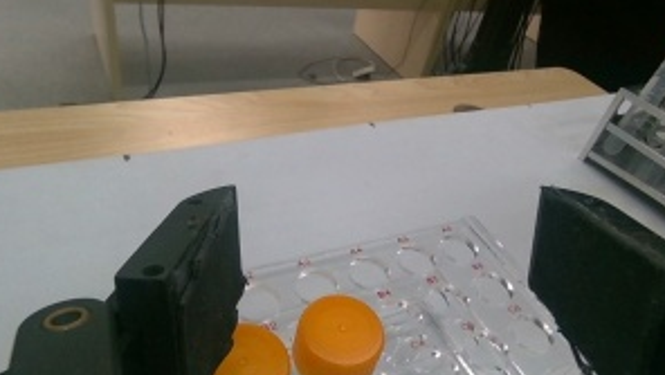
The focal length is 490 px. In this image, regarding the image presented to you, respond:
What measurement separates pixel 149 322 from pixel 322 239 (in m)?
0.241

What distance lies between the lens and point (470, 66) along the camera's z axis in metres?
1.598

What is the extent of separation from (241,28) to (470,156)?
2046mm

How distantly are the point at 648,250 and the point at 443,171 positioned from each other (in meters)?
0.317

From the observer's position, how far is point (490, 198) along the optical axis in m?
0.374

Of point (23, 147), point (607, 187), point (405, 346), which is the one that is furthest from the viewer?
point (607, 187)

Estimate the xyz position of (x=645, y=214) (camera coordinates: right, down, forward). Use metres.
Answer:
(0.259, 0.022, 0.397)

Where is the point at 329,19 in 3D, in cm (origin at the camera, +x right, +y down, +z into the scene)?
(-1.6, -86.8, 257.0)

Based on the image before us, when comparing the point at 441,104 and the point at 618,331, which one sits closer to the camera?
the point at 618,331

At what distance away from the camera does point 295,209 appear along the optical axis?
0.324 metres

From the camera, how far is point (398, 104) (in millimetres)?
508

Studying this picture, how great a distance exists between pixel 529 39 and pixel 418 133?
1342 mm

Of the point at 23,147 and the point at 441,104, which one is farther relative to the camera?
the point at 441,104

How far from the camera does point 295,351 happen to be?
0.111m

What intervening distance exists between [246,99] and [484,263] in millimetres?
309

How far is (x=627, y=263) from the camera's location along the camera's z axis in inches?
3.14

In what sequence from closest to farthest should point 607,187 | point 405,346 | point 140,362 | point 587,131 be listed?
point 140,362, point 405,346, point 607,187, point 587,131

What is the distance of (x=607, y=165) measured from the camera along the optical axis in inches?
16.74

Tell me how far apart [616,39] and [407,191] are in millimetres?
1148

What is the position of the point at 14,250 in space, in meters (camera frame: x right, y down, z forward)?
(-0.168, 0.034, 0.257)

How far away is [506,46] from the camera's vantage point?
152.6 cm

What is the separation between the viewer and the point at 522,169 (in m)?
0.415

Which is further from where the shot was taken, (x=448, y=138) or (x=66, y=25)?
(x=66, y=25)
